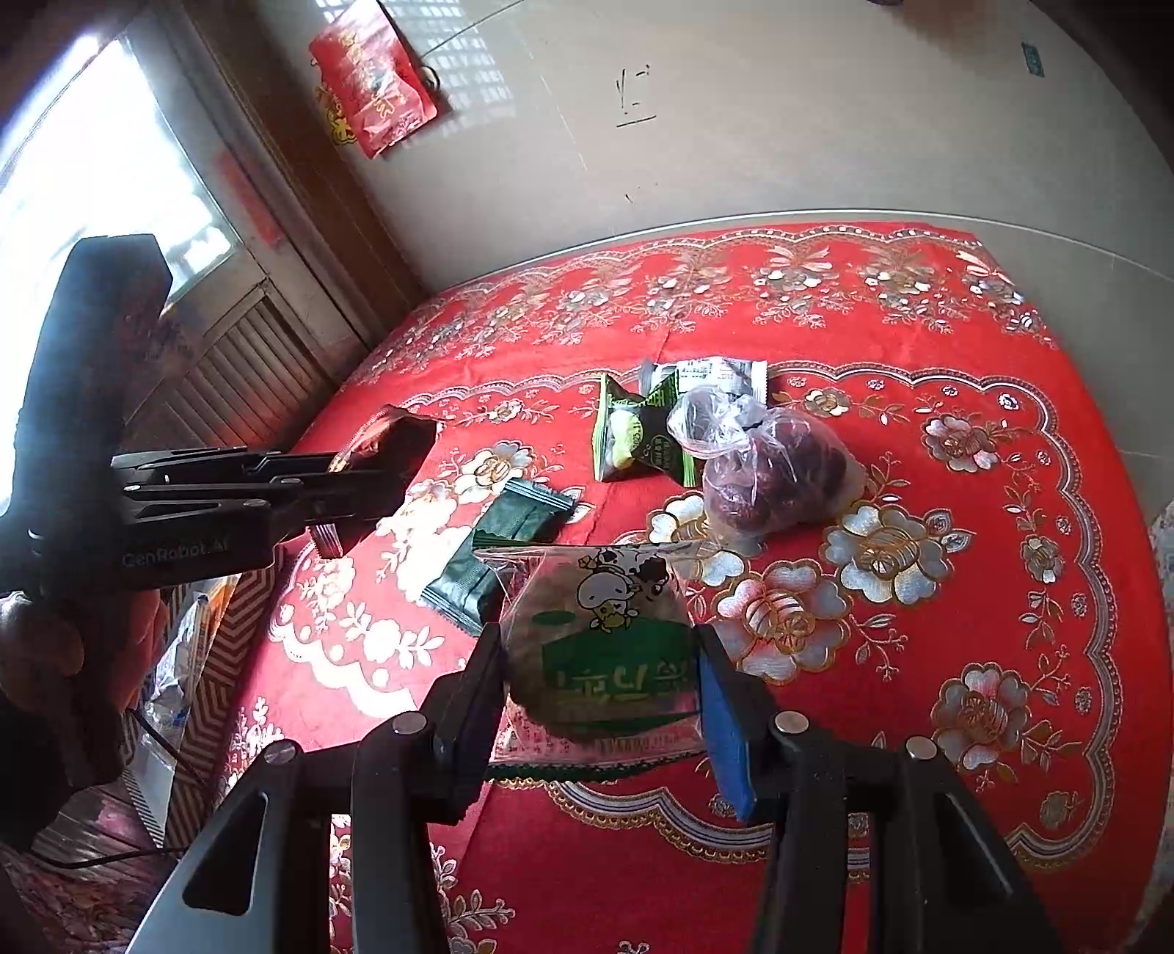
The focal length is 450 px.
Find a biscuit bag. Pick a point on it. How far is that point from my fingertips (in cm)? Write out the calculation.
Where the fingertips would meet: pixel (594, 642), depth ≈ 12.9 cm
Biscuit bag: pixel (596, 634), depth ≈ 10.4 cm
Forward = object depth - fingertip depth = 10.4 - 12.9 = -2.5 cm
Right of the fingertips ≈ 0.0 cm
Down from the fingertips ≈ -0.9 cm
Distance = sqrt(forward^2 + right^2 + down^2) = sqrt((-2.5)^2 + 0.0^2 + (-0.9)^2) = 2.7 cm
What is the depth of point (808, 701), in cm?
15.6
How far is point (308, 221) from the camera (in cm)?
51.2
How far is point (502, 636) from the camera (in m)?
0.106
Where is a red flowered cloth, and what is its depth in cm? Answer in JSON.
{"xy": [955, 551], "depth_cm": 16.0}
